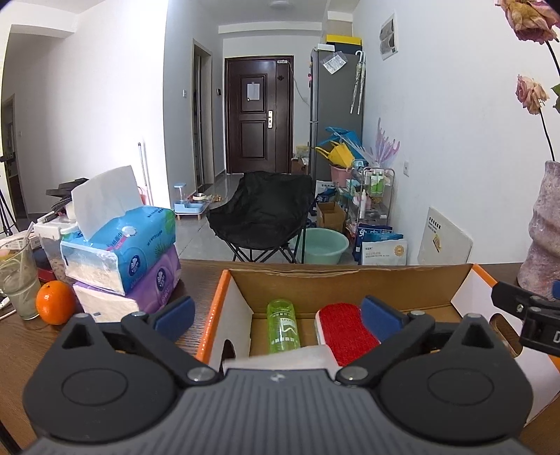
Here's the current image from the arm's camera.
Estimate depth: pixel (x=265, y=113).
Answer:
Roughly 413 cm
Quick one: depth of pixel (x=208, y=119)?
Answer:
Roughly 350 cm
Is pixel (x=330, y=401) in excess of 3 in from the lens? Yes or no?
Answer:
No
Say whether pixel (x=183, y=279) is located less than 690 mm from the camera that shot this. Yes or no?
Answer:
Yes
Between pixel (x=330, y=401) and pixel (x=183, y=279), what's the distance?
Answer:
Roughly 37 cm
